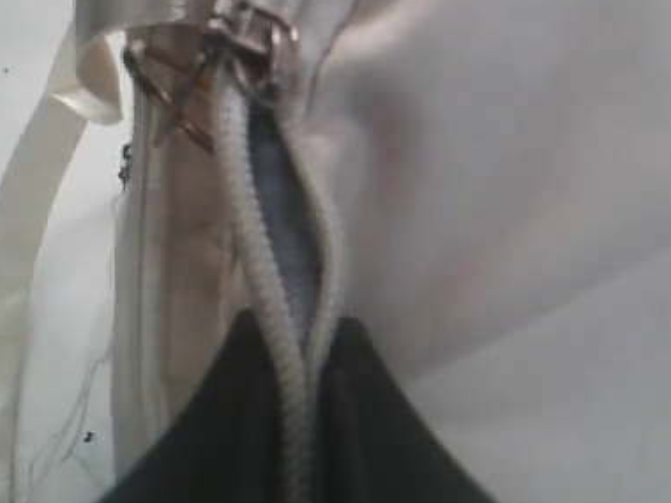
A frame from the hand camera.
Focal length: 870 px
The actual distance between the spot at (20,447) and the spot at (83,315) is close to 4.4cm.
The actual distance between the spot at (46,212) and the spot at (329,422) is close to 22.5cm.
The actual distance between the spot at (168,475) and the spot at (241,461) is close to 0.7cm.
